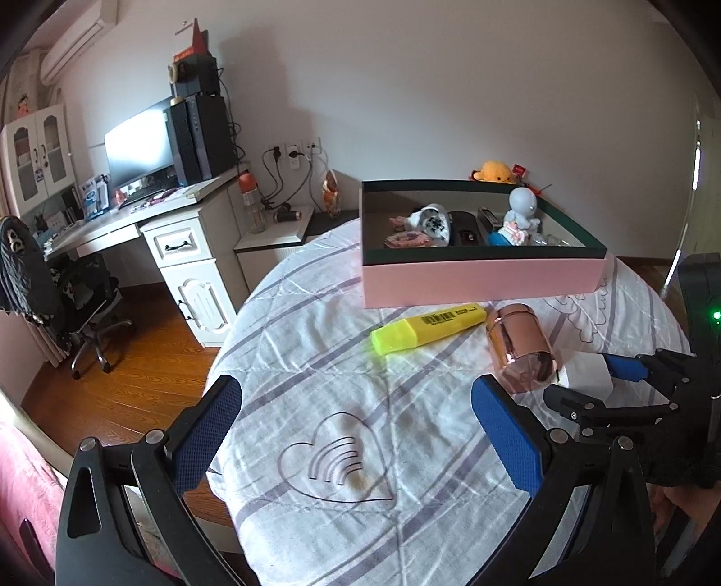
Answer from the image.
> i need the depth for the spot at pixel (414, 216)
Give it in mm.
323 mm
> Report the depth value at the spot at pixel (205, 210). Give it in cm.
84.7 cm
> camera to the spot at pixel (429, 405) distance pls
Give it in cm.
17.1 cm
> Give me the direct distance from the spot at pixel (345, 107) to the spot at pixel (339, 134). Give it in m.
0.135 m
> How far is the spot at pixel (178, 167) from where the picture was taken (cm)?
88.0 cm
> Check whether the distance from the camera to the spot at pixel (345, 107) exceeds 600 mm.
yes
